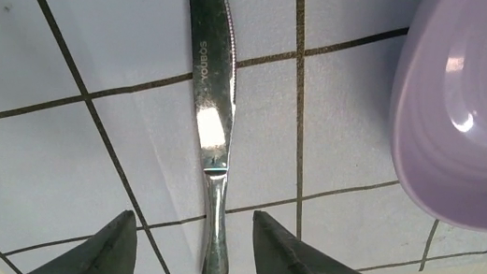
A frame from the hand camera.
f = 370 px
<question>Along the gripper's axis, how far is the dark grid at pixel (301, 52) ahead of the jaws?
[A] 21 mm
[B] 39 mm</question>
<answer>B</answer>
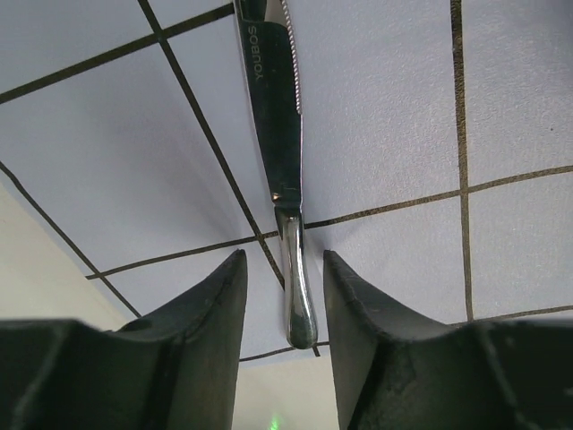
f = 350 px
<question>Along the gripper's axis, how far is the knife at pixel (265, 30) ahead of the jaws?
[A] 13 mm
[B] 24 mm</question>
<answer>B</answer>
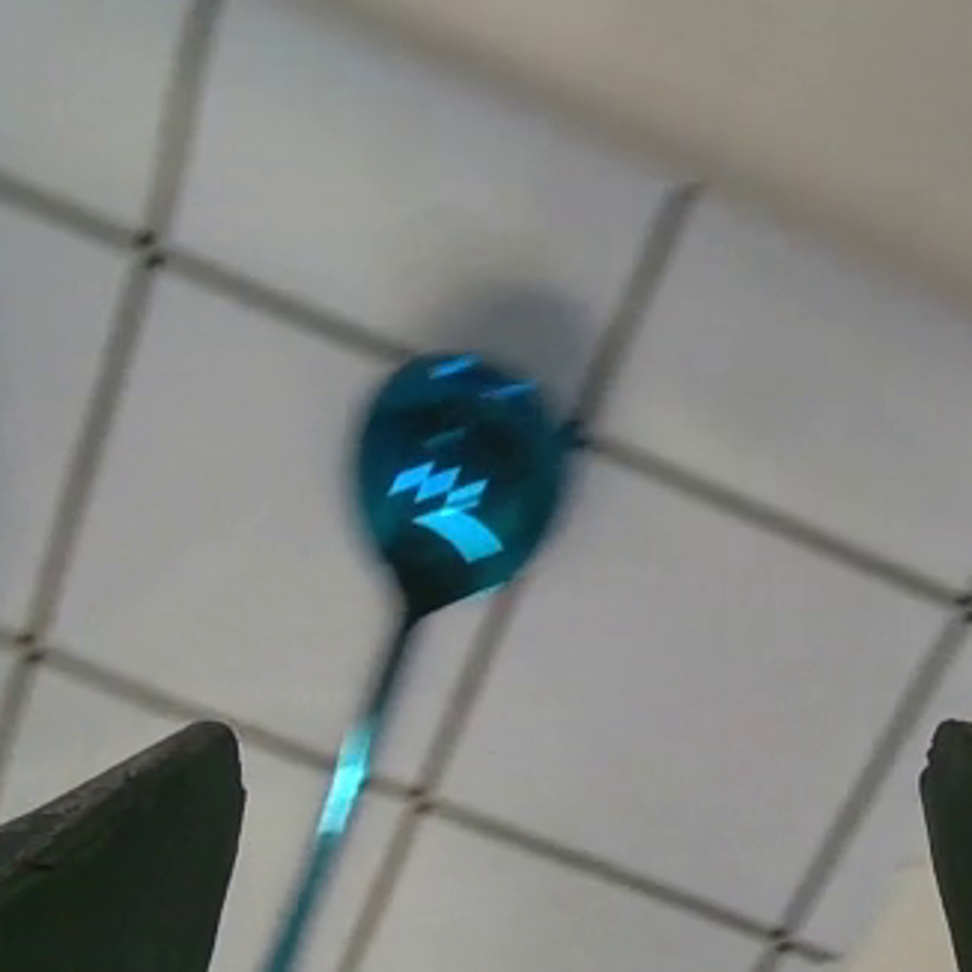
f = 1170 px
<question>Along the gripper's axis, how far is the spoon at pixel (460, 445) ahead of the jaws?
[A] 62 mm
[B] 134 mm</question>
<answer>A</answer>
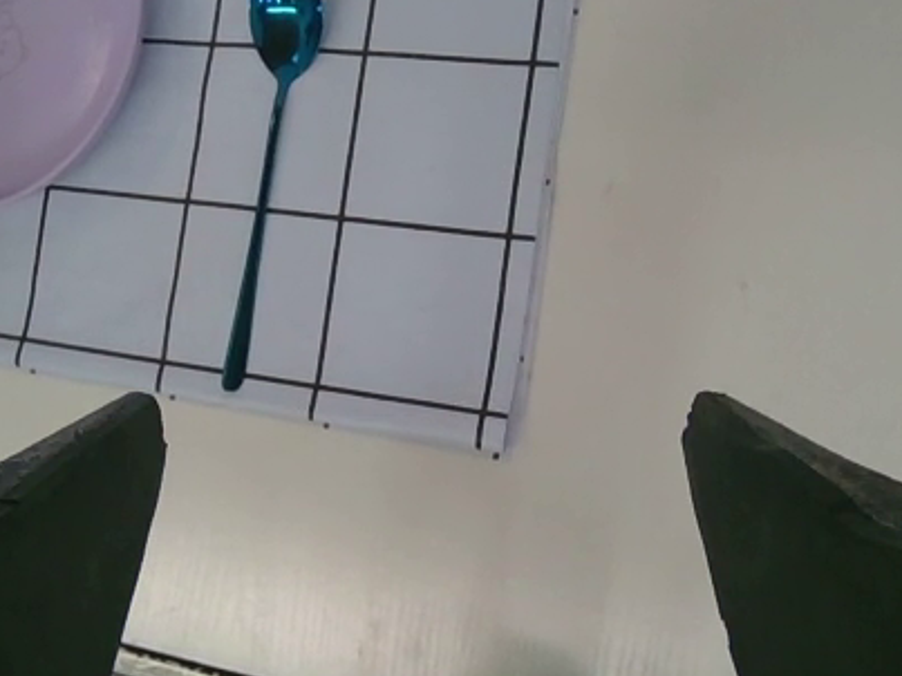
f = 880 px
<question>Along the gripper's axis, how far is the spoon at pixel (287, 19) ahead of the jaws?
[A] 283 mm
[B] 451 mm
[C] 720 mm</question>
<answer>A</answer>
